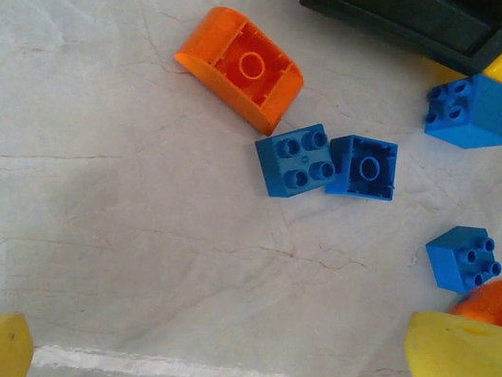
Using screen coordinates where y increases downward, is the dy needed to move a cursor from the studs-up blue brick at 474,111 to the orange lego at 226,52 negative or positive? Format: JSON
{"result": "negative"}
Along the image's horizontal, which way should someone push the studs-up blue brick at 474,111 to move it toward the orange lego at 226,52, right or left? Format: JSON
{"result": "left"}
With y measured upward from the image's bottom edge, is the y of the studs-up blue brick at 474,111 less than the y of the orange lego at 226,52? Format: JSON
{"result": "yes"}
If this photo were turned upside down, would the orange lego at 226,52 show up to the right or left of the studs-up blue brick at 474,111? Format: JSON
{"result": "right"}
